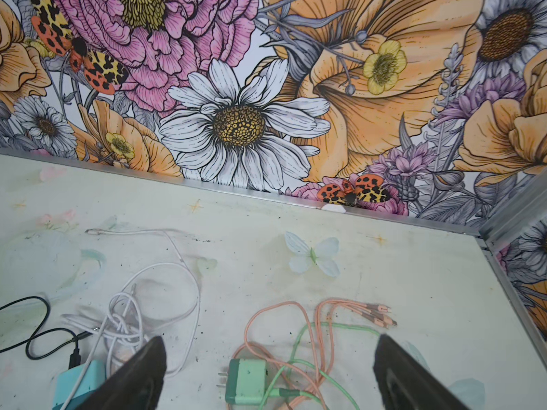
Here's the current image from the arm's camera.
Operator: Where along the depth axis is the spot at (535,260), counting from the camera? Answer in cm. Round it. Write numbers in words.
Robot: forty-three centimetres
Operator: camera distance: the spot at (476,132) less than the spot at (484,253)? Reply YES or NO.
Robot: YES
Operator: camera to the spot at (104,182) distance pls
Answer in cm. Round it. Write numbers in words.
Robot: forty-nine centimetres
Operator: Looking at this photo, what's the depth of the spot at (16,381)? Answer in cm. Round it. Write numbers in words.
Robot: twenty-six centimetres
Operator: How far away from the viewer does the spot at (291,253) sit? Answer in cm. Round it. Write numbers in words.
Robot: forty-one centimetres
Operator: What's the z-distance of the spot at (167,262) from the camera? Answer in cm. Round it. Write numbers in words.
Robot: thirty-seven centimetres
